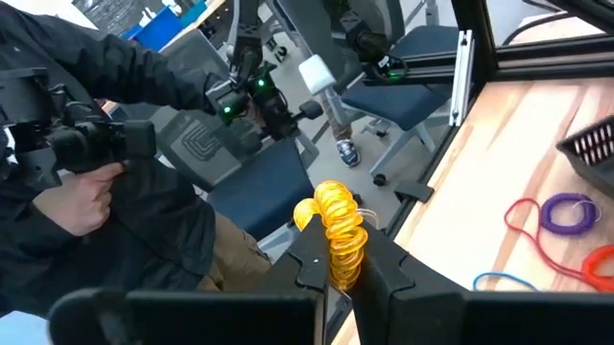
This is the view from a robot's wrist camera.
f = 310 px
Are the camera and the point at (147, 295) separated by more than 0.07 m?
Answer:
No.
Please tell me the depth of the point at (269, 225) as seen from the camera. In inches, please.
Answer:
46.7 in.
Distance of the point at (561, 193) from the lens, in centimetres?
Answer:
36.5 cm.
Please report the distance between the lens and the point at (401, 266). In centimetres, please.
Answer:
6.7 cm.
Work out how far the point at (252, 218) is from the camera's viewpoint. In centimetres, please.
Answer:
118.9 cm.
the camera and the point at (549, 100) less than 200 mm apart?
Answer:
No.
